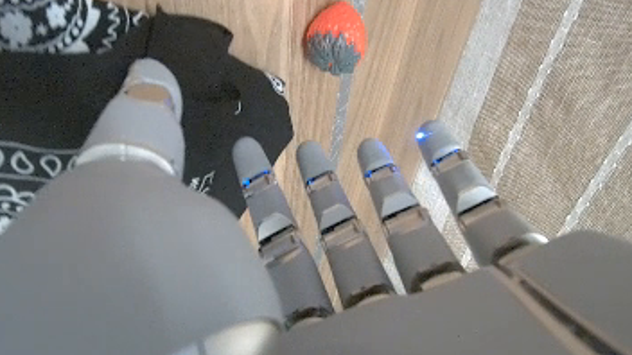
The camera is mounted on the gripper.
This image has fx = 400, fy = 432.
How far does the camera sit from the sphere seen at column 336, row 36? 266 mm.
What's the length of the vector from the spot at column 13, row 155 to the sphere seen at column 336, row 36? 190 mm.
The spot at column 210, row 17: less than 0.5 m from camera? Yes.
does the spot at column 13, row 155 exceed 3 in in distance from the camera Yes.
